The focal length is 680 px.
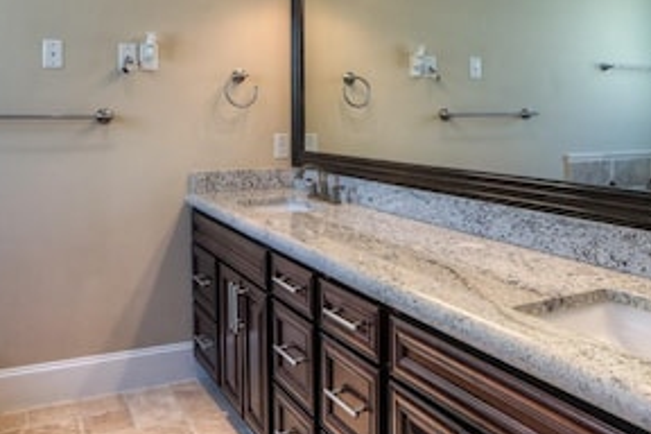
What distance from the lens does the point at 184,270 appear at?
3.18 metres

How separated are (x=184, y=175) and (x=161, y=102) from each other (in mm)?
341

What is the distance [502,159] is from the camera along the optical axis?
77.8 inches

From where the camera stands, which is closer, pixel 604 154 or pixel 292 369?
pixel 604 154

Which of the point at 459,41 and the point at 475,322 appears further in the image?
the point at 459,41

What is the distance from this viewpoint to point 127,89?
2.93m

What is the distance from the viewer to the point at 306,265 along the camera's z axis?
6.39 feet

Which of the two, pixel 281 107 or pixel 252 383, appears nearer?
pixel 252 383

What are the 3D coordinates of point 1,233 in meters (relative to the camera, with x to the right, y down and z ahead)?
(-1.31, 0.05, 2.83)

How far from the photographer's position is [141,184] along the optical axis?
9.91ft

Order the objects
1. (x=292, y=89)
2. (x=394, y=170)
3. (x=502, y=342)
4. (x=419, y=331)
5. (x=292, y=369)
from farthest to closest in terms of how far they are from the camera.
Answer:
(x=292, y=89) → (x=394, y=170) → (x=292, y=369) → (x=419, y=331) → (x=502, y=342)

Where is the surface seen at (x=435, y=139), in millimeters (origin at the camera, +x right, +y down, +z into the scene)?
(377, -272, 2311)

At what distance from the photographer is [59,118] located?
2823 mm

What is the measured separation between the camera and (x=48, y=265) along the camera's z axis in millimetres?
2923

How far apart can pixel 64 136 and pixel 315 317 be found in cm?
154

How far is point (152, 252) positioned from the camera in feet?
10.2

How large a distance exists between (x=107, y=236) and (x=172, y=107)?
62cm

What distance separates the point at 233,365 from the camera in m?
2.63

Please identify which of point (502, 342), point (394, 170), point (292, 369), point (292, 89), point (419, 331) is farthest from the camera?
point (292, 89)

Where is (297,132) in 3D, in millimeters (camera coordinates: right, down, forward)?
(-133, -414, 3242)

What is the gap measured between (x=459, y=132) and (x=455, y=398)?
104 centimetres

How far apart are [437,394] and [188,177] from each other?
195 centimetres

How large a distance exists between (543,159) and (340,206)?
1.09m
